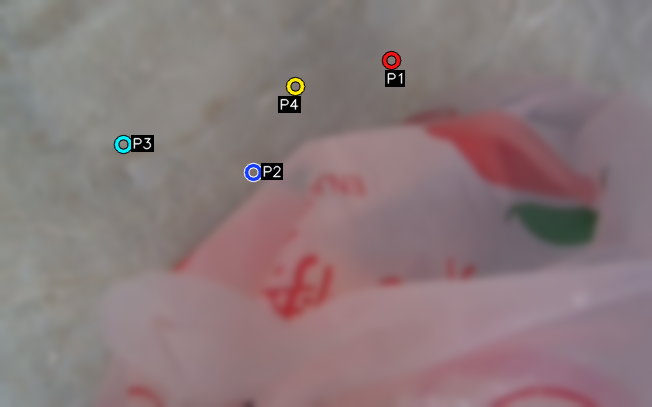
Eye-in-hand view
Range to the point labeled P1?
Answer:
229 millimeters
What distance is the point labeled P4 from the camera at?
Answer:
203 millimeters
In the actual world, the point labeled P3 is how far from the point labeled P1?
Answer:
147 millimeters
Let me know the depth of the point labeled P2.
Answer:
188 millimeters
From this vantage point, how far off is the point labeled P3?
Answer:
165 millimeters
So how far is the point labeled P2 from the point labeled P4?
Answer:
48 millimeters
